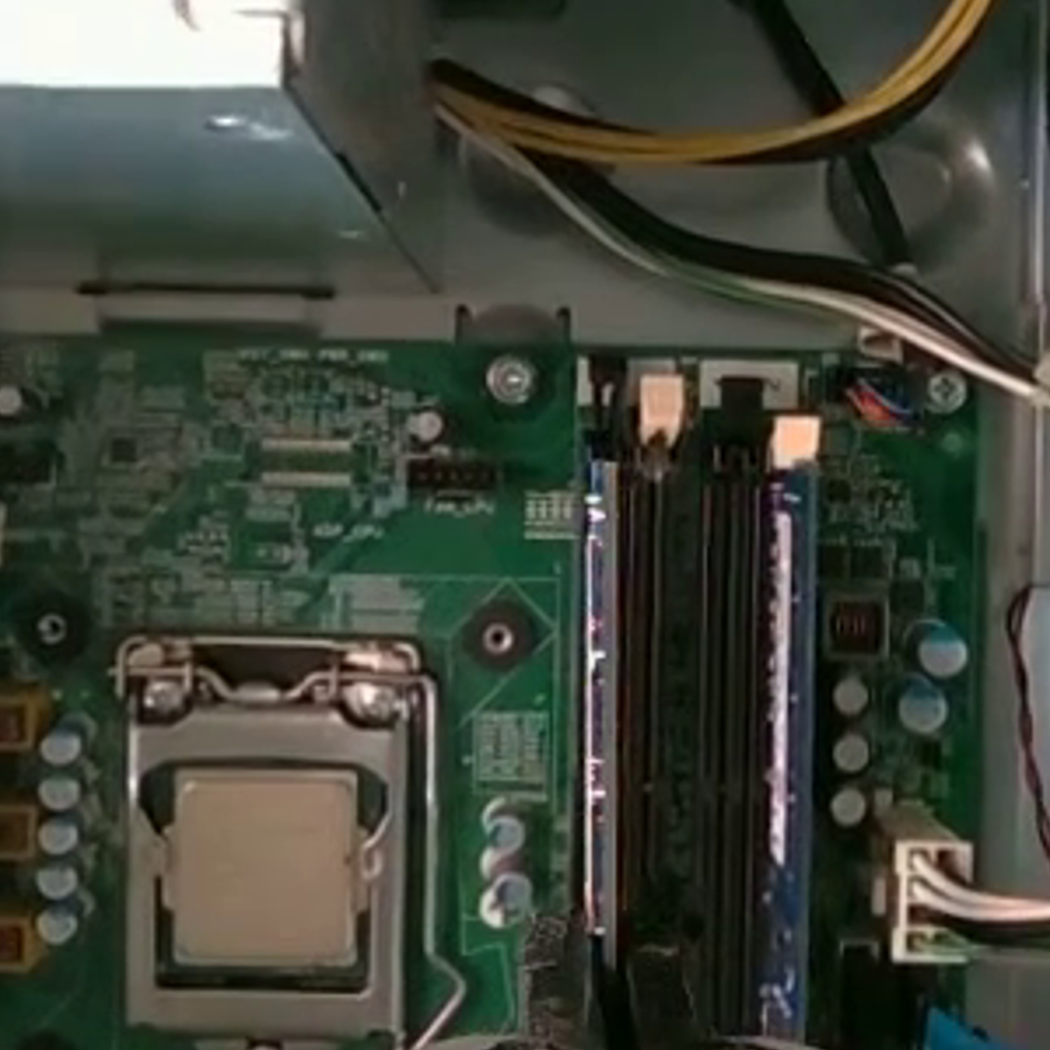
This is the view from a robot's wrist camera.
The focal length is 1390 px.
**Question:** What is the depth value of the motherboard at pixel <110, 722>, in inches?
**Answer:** 9.1

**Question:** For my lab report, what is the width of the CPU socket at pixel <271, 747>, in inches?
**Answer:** 1.9

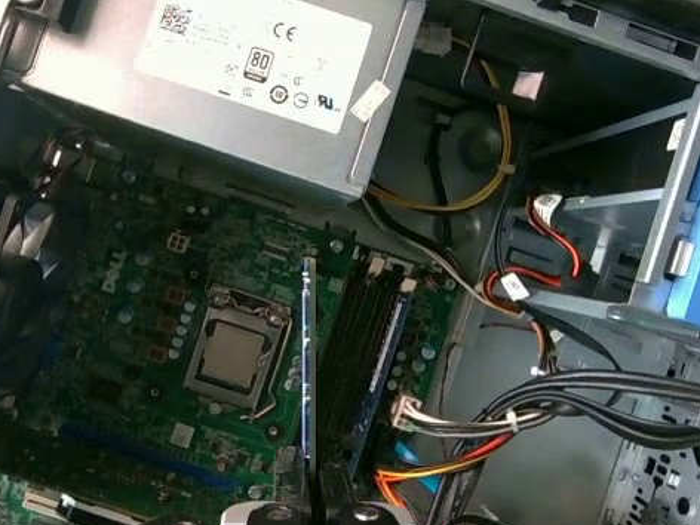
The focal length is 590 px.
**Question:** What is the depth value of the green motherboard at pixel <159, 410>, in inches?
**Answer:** 13.9

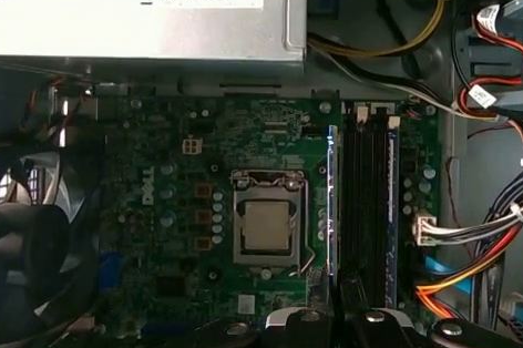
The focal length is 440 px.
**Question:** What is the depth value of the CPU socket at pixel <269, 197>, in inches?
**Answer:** 11.8

